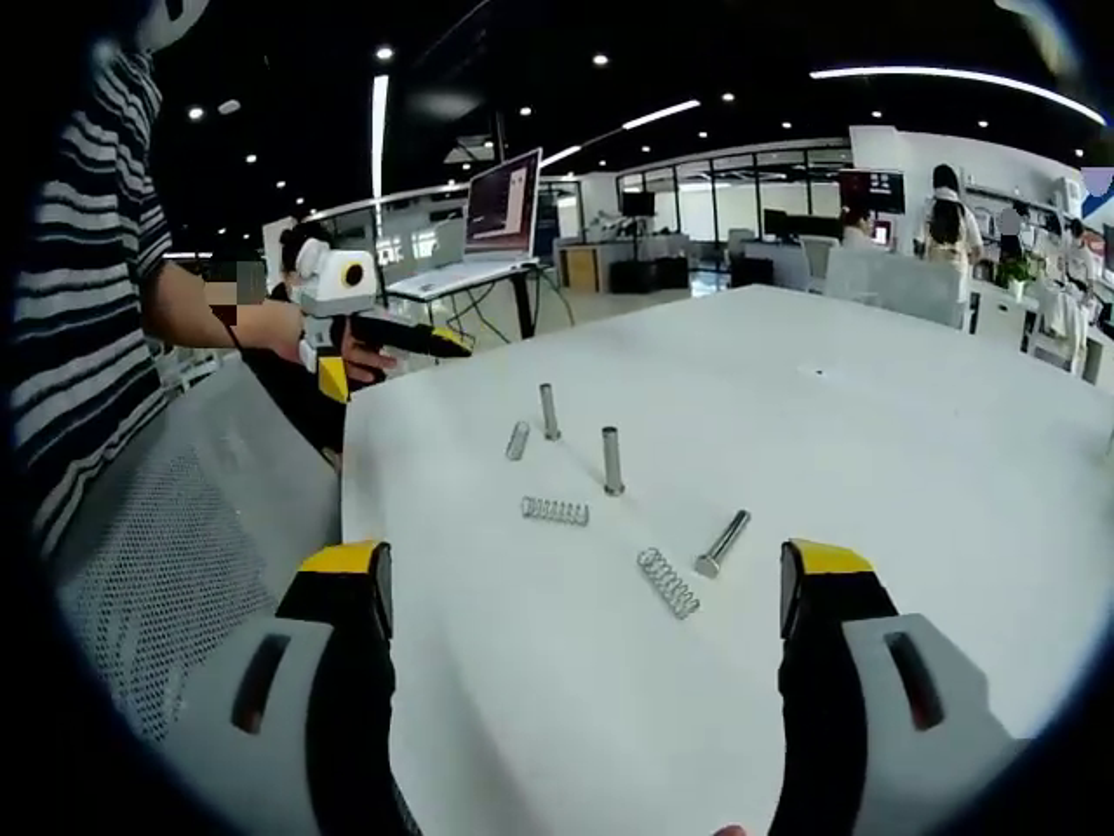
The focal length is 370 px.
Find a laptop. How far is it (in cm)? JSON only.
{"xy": [500, 216], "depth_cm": 78.4}
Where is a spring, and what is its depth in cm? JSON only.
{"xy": [535, 509], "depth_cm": 30.3}
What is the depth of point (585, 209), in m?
5.093
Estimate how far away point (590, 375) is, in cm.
61.5
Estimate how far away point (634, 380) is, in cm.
58.1
